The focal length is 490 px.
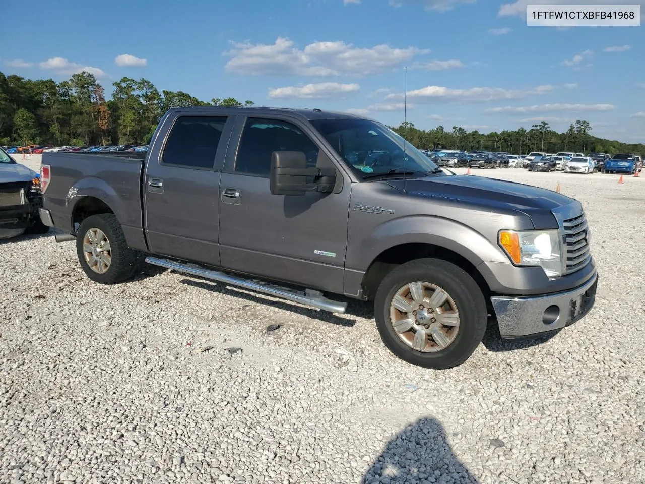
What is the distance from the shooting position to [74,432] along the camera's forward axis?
117 inches

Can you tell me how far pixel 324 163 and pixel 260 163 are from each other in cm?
69

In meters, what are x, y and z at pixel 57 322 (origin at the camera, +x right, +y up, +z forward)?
(-2.56, -0.78, 4.72)

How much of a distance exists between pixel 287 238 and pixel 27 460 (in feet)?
7.97

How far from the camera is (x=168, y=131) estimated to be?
531cm

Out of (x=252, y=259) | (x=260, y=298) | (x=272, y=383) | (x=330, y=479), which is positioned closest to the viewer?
(x=330, y=479)

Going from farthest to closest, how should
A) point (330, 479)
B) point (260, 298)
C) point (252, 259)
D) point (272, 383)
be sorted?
point (260, 298), point (252, 259), point (272, 383), point (330, 479)

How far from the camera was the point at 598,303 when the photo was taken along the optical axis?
541 cm

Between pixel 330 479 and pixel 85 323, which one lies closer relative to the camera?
pixel 330 479

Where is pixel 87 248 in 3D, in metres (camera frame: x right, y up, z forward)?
(-2.81, -0.08, 5.85)

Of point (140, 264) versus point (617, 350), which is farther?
point (140, 264)

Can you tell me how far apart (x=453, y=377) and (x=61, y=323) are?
3.64 m

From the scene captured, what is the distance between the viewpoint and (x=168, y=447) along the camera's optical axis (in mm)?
2840

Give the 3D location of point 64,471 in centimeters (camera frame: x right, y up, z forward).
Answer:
(-138, -123, 262)

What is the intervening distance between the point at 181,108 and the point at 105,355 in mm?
2812

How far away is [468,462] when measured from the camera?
2775 mm

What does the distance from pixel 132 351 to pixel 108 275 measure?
1.91 m

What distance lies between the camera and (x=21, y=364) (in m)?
3.85

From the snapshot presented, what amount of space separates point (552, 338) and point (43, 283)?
570cm

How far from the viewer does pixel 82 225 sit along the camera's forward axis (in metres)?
5.82

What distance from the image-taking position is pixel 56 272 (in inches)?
252

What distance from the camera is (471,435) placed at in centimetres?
303
